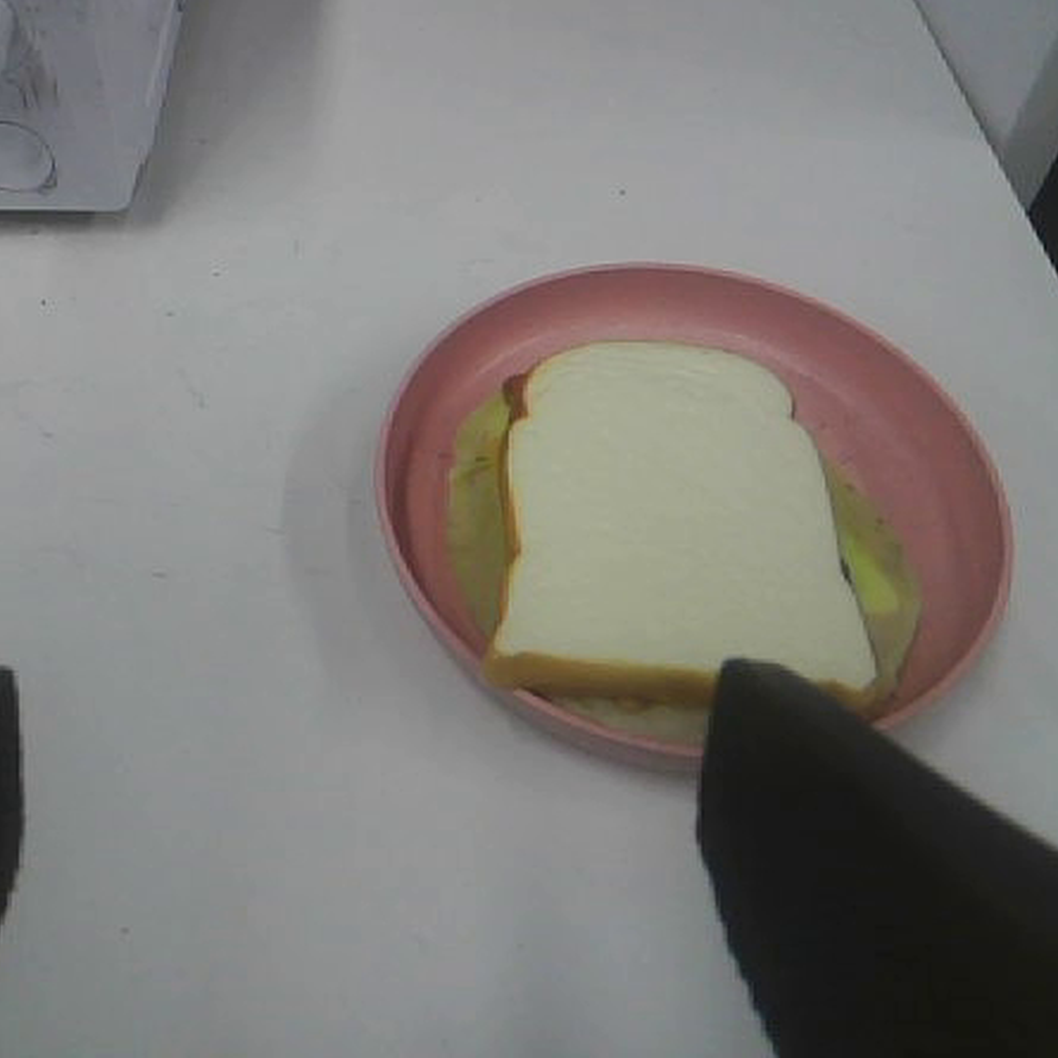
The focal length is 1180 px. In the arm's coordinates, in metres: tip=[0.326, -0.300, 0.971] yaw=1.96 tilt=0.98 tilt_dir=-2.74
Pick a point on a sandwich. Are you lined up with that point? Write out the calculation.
Sandwich: pixel (671, 524)
Spot straight below the gripper: below the picture
Gap right in the picture: about 0.098 m
Gap up in the picture: about 0.146 m
Picture right, in the arm's axes = (cos(yaw), sin(yaw)) = (cos(1.96), sin(1.96)) = (-0.379, 0.925)
Picture up, in the arm's axes = (-sin(yaw), cos(yaw)) = (-0.925, -0.379)
Move = gap right * picture right + gap up * picture up = 0.098 * (-0.379, 0.925) + 0.146 * (-0.925, -0.379) = (-0.172, 0.035) m
Target = tip + move = (0.326, -0.300) + (-0.172, 0.035) = (0.154, -0.265) m
Distance to move = sqrt((-0.172)^2 + 0.035^2) = 0.176 m
Lined up (within 0.02 m)? 0.176 >= 0.02, so no
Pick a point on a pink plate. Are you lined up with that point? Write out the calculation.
Pink plate: pixel (945, 450)
Spot straight below the gripper: below the picture
Gap right in the picture: about 0.205 m
Gap up in the picture: about 0.192 m
Picture right, in the arm's axes = (cos(yaw), sin(yaw)) = (cos(1.96), sin(1.96)) = (-0.379, 0.925)
Picture up, in the arm's axes = (-sin(yaw), cos(yaw)) = (-0.925, -0.379)
Move = gap right * picture right + gap up * picture up = 0.205 * (-0.379, 0.925) + 0.192 * (-0.925, -0.379) = (-0.255, 0.117) m
Target = tip + move = (0.326, -0.300) + (-0.255, 0.117) = (0.071, -0.183) m
Distance to move = sqrt((-0.255)^2 + 0.117^2) = 0.281 m
Lined up (within 0.02 m)? 0.281 >= 0.02, so no
